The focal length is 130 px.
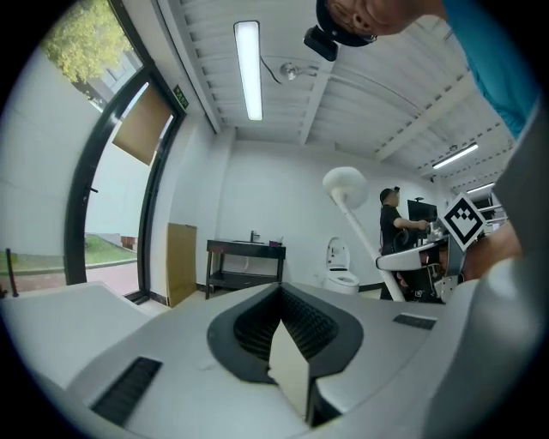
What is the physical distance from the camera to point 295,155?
2322 mm

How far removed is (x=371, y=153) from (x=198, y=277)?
4.295 meters

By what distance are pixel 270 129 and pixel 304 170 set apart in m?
1.070

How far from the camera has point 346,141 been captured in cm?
233.5

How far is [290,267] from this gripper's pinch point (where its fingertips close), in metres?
2.113

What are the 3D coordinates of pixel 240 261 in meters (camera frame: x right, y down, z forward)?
(-0.613, 0.750, 2.035)

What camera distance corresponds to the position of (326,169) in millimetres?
2307

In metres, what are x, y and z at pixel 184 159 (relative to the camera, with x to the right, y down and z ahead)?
(-1.239, -0.754, 1.417)

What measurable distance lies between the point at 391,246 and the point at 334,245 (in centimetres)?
101.8

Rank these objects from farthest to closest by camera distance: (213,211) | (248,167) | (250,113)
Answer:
(248,167), (213,211), (250,113)

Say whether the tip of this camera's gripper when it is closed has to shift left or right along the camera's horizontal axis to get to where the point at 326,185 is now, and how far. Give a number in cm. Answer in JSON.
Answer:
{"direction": "right", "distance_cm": 11.3}

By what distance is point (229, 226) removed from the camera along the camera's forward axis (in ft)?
6.870

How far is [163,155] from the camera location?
4.317 feet

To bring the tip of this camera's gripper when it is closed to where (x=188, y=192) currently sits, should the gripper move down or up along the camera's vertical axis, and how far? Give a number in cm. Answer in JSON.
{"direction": "up", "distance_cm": 39.9}

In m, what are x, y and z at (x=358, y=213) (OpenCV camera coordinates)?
(1.537, -0.069, 2.222)

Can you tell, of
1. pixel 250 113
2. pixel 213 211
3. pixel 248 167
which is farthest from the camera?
pixel 248 167

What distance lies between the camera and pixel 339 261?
77.11 inches

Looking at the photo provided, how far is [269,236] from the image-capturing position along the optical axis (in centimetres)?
211.2

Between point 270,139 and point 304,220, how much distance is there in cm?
171.8

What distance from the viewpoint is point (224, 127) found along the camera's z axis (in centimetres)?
215.0

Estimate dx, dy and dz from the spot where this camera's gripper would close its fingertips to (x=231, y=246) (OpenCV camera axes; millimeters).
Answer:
(-594, 323, 1449)

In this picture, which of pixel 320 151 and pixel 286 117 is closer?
pixel 286 117

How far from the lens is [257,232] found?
6.920 feet

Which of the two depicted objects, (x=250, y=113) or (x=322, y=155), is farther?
(x=322, y=155)

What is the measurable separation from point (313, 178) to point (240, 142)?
159.4 centimetres

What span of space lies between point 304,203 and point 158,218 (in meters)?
2.169
